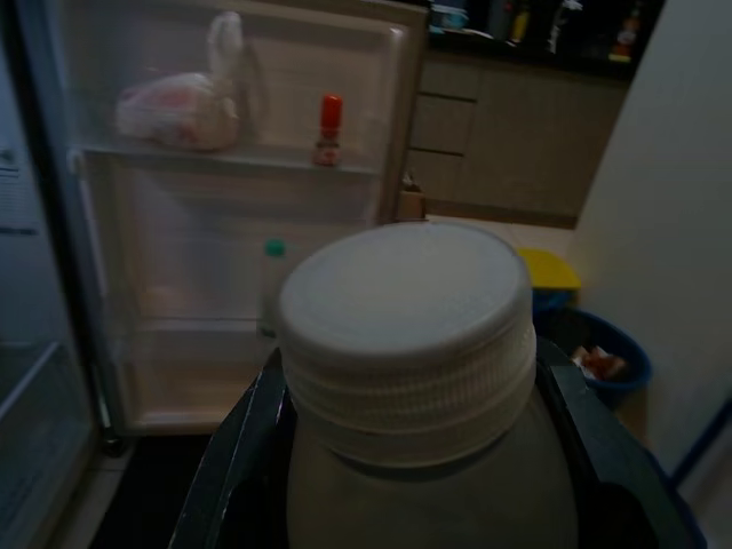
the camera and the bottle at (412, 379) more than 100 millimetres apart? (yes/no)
No.
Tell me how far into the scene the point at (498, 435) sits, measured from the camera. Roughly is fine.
It's roughly 65 millimetres from the lens.
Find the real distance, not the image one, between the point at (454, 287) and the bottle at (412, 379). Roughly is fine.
Somewhere around 15 millimetres.
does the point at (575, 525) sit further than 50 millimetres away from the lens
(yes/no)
Yes.
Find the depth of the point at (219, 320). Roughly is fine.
That's 629 millimetres.
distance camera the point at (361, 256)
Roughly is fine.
That's 74 millimetres.
